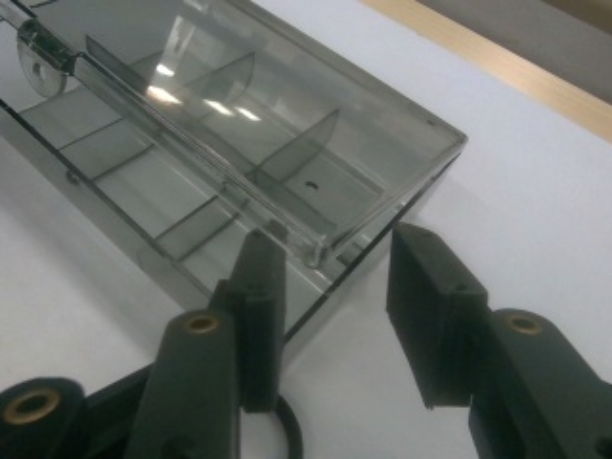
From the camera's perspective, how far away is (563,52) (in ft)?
6.31

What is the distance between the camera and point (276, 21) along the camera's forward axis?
20.5cm

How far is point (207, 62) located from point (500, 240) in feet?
0.62

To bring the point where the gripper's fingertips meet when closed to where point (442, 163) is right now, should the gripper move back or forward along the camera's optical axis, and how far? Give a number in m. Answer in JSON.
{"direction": "forward", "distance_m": 0.058}

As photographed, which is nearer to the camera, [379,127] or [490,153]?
[379,127]

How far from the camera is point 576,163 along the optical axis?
0.874 feet

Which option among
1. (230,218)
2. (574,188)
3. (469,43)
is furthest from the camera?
(469,43)

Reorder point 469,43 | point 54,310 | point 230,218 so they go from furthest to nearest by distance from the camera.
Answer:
point 469,43
point 230,218
point 54,310

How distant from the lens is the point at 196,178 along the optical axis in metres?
0.20

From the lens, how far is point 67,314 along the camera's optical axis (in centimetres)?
15.3

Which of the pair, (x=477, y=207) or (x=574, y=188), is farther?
(x=574, y=188)

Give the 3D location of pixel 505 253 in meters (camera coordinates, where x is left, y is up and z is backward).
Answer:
(-0.101, -0.012, -0.210)

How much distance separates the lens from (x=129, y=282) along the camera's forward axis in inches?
6.46

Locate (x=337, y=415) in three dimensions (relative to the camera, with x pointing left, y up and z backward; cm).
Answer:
(-1.1, -6.7, -15.0)

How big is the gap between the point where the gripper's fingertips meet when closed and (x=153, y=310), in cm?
8.5

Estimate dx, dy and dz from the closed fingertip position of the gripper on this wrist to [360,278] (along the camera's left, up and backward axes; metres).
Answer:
(-0.017, -0.015, -0.073)

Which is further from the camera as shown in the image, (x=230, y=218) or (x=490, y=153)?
(x=490, y=153)

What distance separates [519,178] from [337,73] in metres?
0.13

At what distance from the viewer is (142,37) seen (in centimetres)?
22.8

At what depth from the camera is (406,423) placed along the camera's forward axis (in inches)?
6.01

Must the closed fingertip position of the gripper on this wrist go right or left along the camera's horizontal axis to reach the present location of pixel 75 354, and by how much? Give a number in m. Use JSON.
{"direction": "left", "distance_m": 0.089}

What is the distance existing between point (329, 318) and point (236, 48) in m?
0.15

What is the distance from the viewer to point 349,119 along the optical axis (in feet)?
0.69

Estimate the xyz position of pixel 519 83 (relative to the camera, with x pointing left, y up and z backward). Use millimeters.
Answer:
(-182, 125, -355)

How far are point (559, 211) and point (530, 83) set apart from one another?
0.17 meters

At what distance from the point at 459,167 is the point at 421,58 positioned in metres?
0.11

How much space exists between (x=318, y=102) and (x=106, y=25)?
11.3 centimetres
